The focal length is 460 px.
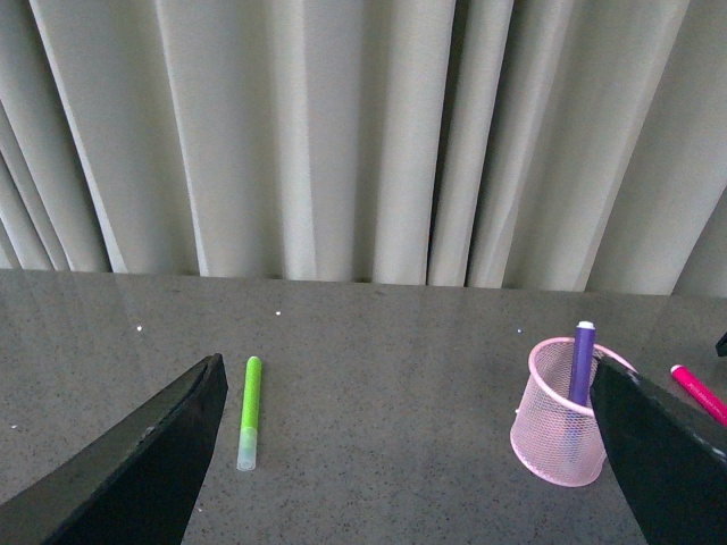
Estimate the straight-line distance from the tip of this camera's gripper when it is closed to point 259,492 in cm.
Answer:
32.4

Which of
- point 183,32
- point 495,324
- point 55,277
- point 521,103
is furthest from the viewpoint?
point 55,277

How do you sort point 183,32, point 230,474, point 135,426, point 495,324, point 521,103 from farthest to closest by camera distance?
point 495,324
point 521,103
point 183,32
point 230,474
point 135,426

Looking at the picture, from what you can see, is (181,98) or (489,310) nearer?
(181,98)

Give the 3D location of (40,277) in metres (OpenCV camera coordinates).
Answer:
(-0.461, -0.002, 0.641)

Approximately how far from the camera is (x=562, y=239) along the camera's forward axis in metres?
0.645

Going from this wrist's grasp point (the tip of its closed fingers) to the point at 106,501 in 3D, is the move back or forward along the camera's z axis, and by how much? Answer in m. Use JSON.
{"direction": "back", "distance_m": 0.041}

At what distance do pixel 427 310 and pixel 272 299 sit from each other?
0.212m

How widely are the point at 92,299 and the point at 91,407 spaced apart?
0.687 feet

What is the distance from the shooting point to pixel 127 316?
57.0 cm

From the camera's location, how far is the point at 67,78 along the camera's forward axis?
1.618 ft

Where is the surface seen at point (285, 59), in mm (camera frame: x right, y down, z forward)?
(-89, -251, 515)

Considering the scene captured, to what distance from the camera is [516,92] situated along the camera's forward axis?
1.712ft

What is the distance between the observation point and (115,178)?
0.574 meters

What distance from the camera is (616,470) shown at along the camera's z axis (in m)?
0.091

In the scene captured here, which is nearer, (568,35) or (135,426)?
(135,426)

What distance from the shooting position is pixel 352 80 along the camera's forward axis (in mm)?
528

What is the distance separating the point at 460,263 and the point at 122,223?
1.543 ft

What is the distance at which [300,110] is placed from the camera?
1.746ft

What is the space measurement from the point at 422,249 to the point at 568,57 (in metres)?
0.290

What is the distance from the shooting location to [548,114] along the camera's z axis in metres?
0.548

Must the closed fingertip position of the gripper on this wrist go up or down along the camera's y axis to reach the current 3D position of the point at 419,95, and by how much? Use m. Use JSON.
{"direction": "up", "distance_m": 0.228}

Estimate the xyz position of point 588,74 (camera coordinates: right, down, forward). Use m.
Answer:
(0.268, -0.244, 0.535)

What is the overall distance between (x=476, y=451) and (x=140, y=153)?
53.2 cm

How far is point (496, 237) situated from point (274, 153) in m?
0.320

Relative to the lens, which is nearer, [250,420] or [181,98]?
[250,420]

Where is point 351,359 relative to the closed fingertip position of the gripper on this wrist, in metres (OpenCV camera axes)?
(-0.022, 0.070, 0.416)
